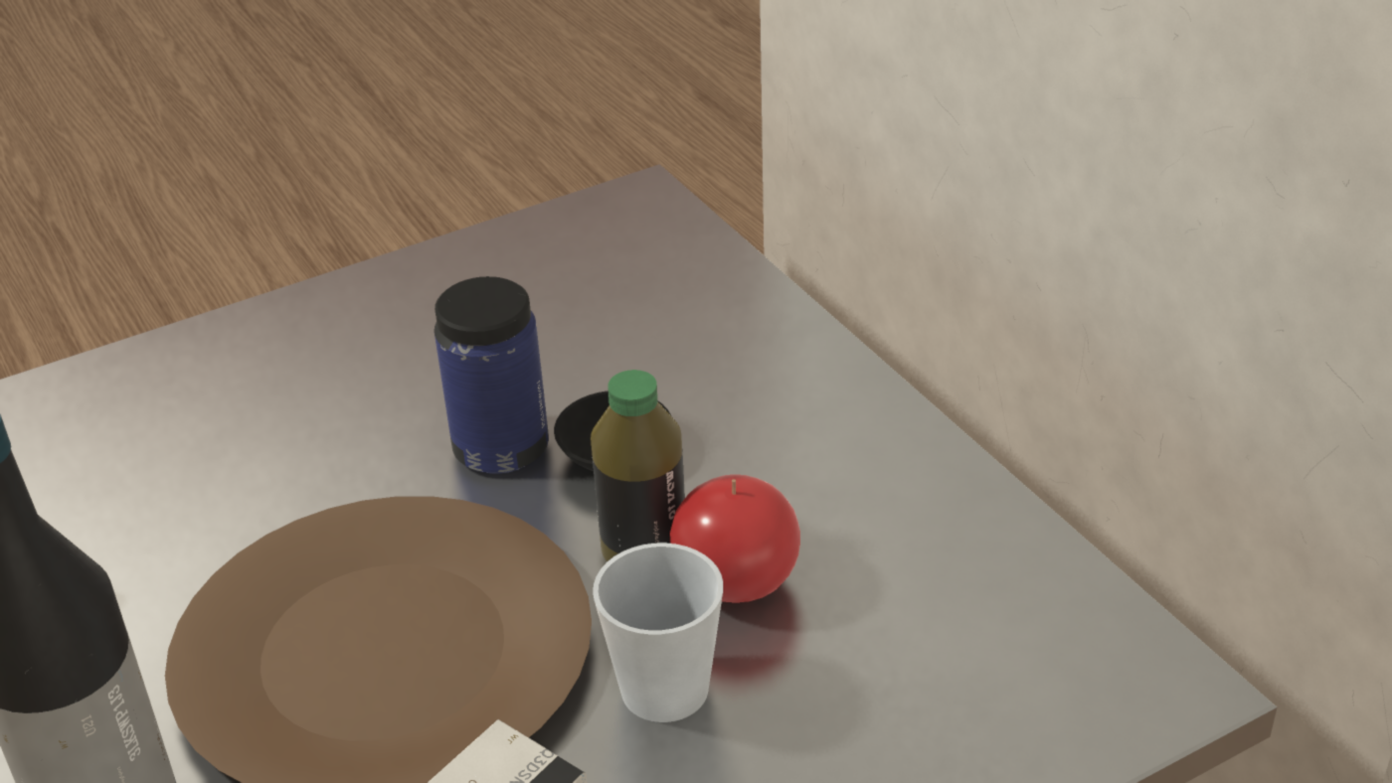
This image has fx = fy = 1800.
is the point at (919, 265) more distant from the lens than the plate at pixel (376, 642)
Yes or no?
yes
is the bottle at pixel (635, 466) more distant from the lens than the point at (622, 110)
Yes or no?
no
is the point at (1097, 330) more distant from the lens than the cup at pixel (660, 601)
Yes or no?
yes
